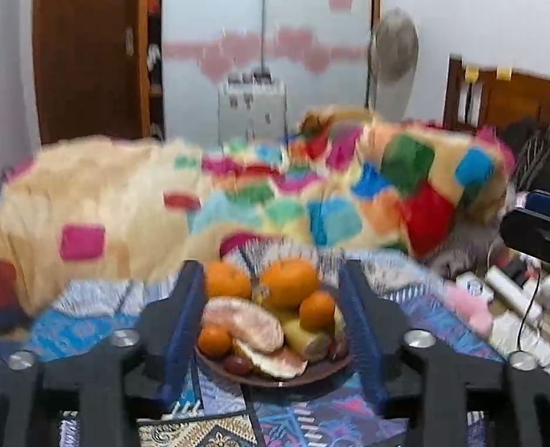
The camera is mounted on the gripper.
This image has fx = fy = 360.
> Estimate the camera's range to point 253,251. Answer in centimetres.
59.8
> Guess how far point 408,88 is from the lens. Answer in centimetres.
199.8
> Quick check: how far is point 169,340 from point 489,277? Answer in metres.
0.851
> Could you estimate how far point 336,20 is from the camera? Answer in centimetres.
205.0
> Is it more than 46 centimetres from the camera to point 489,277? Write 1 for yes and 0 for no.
1
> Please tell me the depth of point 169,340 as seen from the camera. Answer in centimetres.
8.3
